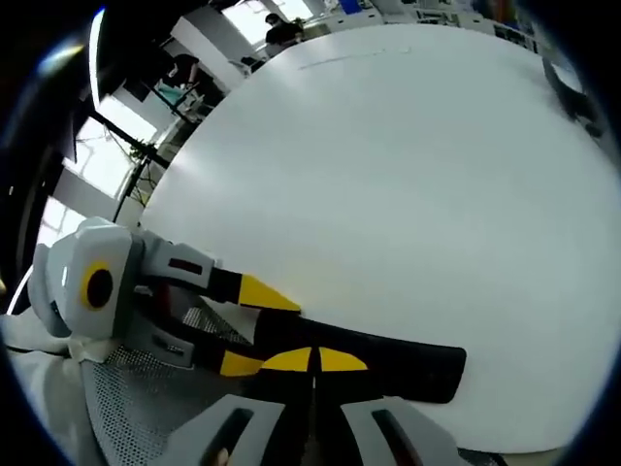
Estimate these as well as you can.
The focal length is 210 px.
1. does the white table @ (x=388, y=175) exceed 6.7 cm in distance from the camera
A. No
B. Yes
B. Yes
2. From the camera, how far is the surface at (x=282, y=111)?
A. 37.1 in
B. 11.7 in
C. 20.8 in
B. 11.7 in
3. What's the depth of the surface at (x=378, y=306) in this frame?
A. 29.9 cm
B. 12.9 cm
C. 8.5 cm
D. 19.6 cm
B. 12.9 cm
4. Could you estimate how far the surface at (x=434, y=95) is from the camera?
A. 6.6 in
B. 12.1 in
A. 6.6 in
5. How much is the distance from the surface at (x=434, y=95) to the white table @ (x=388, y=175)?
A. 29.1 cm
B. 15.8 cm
B. 15.8 cm
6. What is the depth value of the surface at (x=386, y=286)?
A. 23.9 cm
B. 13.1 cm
B. 13.1 cm
